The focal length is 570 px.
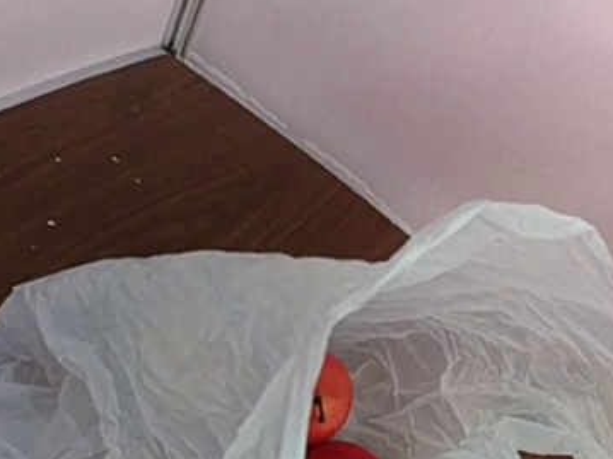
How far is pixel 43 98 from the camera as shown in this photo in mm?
579

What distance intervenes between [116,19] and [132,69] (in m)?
0.067

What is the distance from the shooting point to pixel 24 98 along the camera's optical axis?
0.569 m

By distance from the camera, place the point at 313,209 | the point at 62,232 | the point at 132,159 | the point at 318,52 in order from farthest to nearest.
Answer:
the point at 318,52 → the point at 313,209 → the point at 132,159 → the point at 62,232

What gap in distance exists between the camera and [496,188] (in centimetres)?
65.2

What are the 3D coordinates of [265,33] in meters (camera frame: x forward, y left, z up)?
(0.723, 0.049, 0.257)

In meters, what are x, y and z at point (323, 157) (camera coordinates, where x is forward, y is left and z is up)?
(0.720, -0.022, 0.090)

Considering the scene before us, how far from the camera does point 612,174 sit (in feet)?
1.885

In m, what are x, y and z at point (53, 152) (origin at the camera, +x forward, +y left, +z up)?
(0.528, 0.247, 0.082)

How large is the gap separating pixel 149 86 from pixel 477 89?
383 millimetres

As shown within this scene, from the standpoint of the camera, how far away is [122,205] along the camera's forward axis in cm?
51.8

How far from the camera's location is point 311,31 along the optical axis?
0.691m

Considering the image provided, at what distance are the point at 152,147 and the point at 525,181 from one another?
414mm

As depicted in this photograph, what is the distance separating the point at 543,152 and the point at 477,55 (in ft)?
0.422

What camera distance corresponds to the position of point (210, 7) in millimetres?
747

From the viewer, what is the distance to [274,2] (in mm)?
698

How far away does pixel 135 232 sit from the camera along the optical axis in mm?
501

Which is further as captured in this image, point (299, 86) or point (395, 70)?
point (299, 86)

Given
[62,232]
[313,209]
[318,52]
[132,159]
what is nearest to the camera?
[62,232]

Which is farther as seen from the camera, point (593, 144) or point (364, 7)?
point (364, 7)

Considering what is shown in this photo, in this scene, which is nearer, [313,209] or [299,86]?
[313,209]

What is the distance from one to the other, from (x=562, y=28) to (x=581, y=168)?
6.02 inches

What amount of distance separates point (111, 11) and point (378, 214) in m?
0.404
